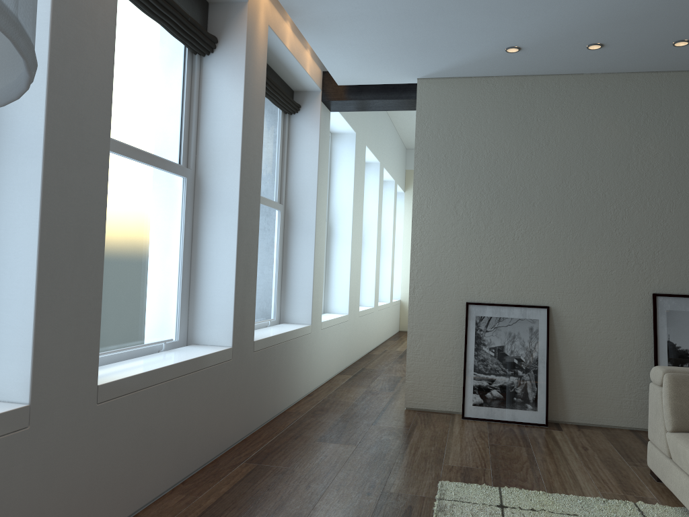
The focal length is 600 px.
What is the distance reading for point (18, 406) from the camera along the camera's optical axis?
2119 mm

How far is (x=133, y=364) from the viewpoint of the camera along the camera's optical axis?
3.10m

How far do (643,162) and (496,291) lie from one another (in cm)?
162

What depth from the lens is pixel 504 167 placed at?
5.25 meters

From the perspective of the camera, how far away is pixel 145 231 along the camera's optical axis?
11.4 ft

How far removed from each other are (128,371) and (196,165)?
1647 mm

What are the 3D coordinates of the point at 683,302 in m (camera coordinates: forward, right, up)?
(4.88, 2.77, -0.36)

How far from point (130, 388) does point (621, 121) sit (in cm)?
441

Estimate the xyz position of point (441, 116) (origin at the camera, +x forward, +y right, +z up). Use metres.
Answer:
(5.38, 0.87, 1.28)

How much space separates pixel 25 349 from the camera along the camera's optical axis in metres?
2.16

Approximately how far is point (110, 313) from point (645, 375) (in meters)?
4.20

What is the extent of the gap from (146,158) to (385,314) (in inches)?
303

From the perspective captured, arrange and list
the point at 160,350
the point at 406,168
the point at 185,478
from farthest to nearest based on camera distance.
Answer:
1. the point at 406,168
2. the point at 160,350
3. the point at 185,478

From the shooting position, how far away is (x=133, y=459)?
2827 mm

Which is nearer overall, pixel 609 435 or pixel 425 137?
pixel 609 435

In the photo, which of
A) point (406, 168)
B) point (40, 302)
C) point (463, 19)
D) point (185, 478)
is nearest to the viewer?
point (40, 302)

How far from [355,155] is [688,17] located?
14.0 feet

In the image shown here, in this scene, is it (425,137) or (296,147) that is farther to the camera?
(296,147)

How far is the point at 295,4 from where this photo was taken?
13.2ft

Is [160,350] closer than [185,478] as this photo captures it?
No

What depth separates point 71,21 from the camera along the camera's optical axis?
2.29 meters

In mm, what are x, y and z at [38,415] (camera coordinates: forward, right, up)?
(2195, -1125, -576)

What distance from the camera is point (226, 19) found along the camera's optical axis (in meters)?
4.04
